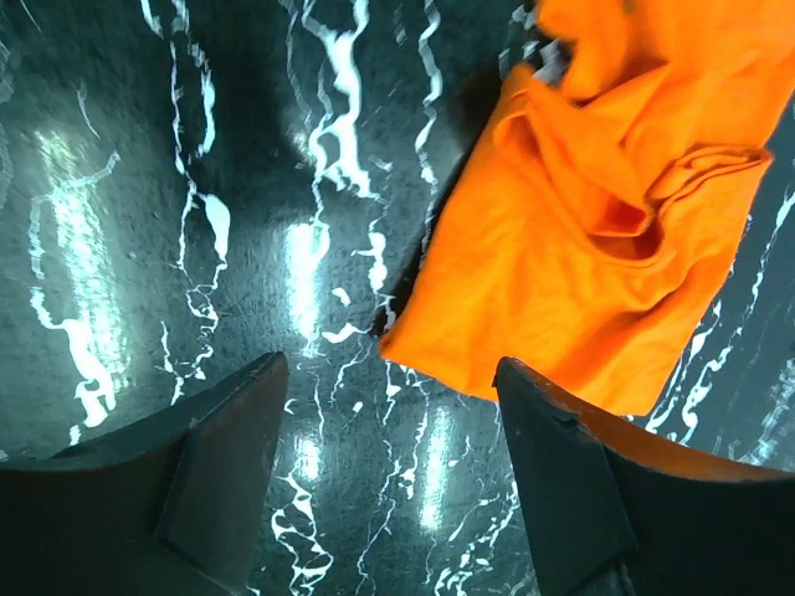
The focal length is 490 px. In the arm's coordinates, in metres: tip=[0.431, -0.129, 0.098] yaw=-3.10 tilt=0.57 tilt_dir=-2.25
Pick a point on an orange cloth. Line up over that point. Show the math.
Orange cloth: at (586, 239)
Going straight down, the gripper lands at: (321, 270)
Gap right in the image ~ 0.115 m
Gap up in the image ~ 0.014 m
Image right, in the arm's axes = (cos(yaw), sin(yaw)) = (cos(-3.10), sin(-3.10)) = (-0.999, -0.042)
Image up, in the arm's axes = (-sin(yaw), cos(yaw)) = (0.042, -0.999)
Move = gap right * image right + gap up * image up = 0.115 * (-0.999, -0.042) + 0.014 * (0.042, -0.999) = (-0.114, -0.019) m
Target = tip + move = (0.431, -0.129) + (-0.114, -0.019) = (0.317, -0.148) m
Distance to move = sqrt((-0.114)**2 + (-0.019)**2) = 0.116 m
Lined up before the move (within 0.02 m)? 0.116 >= 0.02, so no
